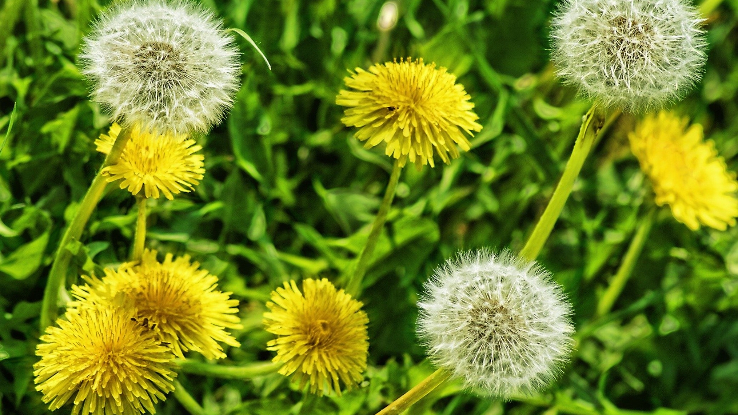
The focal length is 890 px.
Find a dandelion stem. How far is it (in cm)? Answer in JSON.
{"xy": [76, 234], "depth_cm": 24.3}
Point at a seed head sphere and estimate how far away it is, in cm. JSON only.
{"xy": [496, 323], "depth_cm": 23.1}
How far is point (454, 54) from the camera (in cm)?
30.4
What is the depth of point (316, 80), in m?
0.30
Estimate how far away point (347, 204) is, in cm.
29.3
